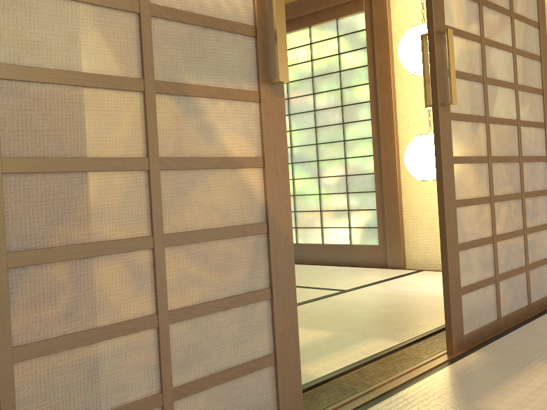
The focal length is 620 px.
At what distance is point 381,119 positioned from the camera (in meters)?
5.02

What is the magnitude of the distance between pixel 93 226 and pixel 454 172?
1676 mm

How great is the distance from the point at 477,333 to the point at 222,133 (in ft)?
5.32

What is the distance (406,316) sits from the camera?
10.5 feet

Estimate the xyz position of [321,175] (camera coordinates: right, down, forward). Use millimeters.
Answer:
(424, -260, 5544)

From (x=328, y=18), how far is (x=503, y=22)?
8.30 feet

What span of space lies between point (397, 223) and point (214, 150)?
3594 mm

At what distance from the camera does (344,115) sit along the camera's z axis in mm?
5335

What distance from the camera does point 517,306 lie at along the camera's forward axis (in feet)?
9.89

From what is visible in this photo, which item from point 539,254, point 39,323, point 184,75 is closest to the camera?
point 39,323

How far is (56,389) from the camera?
48.8 inches

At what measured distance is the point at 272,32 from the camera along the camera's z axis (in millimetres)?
1740

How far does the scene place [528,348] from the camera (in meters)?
2.51

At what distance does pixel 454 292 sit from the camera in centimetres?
252

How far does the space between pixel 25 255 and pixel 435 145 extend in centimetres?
175

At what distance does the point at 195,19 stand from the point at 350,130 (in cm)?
387

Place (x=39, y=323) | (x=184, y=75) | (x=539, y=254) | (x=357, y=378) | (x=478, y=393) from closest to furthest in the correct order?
(x=39, y=323)
(x=184, y=75)
(x=478, y=393)
(x=357, y=378)
(x=539, y=254)

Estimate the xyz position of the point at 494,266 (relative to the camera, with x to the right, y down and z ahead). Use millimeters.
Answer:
(996, 278, 2831)

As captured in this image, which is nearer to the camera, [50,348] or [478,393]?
[50,348]

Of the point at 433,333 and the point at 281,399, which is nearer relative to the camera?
the point at 281,399

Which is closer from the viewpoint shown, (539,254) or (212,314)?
(212,314)

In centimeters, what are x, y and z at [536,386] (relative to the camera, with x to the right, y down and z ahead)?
(85, 59, 205)

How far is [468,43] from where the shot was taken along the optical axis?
2710 millimetres
